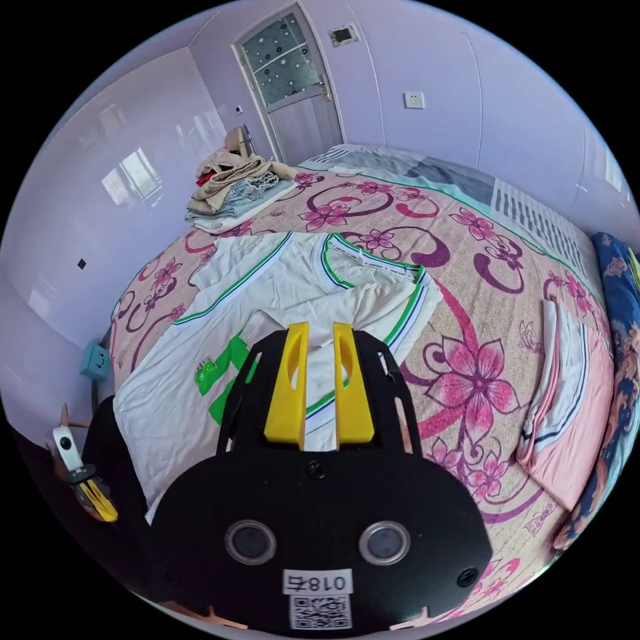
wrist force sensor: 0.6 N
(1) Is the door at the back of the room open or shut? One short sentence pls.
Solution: The door is shut.
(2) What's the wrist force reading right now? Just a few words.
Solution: 0.6 N
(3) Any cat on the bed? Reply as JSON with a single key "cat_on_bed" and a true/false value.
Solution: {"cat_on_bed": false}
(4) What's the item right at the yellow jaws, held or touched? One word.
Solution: Shirt
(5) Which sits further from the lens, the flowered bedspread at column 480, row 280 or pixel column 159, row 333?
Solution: pixel column 159, row 333
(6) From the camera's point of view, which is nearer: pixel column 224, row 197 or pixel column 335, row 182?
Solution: pixel column 224, row 197
